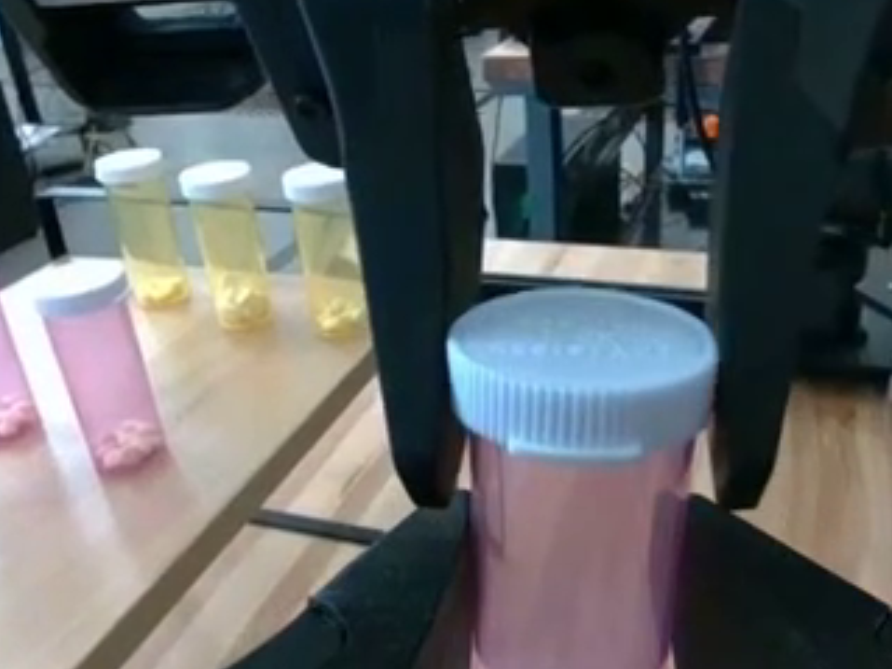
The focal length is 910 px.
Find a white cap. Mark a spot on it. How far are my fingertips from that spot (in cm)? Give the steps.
Where the fingertips would meet: at (585, 538), depth ~ 11.0 cm
White cap: at (585, 362), depth ~ 9.3 cm
Forward = object depth - fingertip depth = 9.3 - 11.0 = -1.7 cm
Right of the fingertips ~ -0.1 cm
Down from the fingertips ~ -2.1 cm
Distance = sqrt(forward**2 + right**2 + down**2) = sqrt((-1.7)**2 + (-0.1)**2 + (-2.1)**2) = 2.7 cm
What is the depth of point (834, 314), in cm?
55.8
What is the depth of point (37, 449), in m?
0.29
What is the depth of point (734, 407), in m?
0.10
